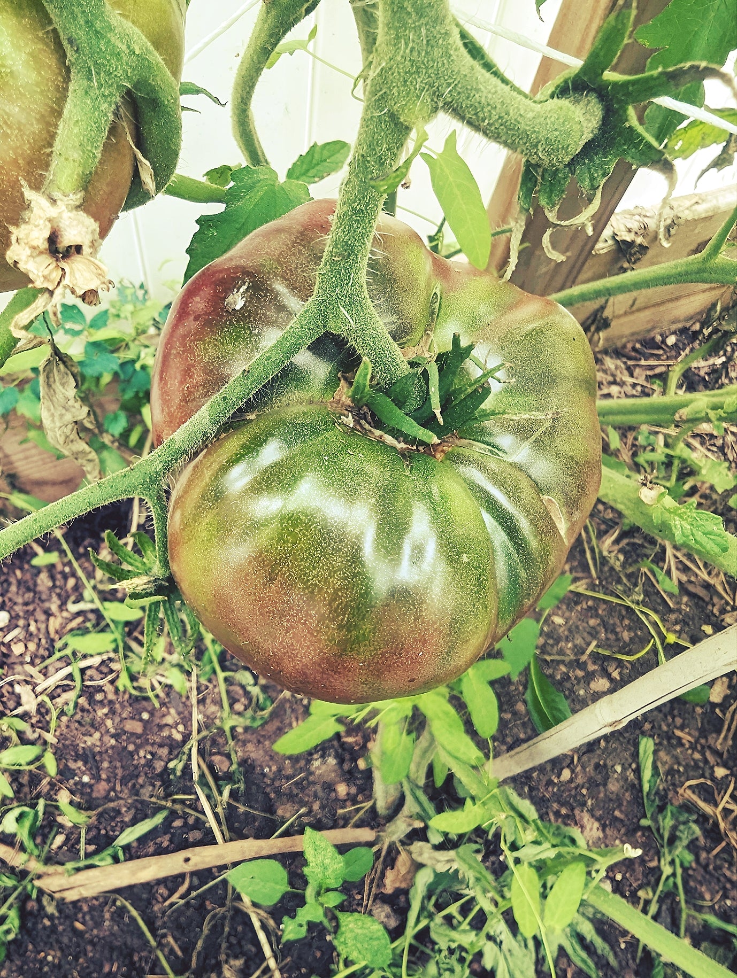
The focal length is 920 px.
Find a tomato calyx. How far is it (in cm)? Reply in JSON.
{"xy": [420, 399], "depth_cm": 20.3}
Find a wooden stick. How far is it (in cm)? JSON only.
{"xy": [176, 863], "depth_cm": 29.9}
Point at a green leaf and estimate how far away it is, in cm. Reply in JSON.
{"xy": [461, 201], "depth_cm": 19.4}
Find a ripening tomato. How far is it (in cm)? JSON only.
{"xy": [359, 503], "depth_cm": 19.3}
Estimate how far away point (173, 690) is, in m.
0.336
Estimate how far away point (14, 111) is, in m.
0.139
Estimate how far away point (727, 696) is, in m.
0.351
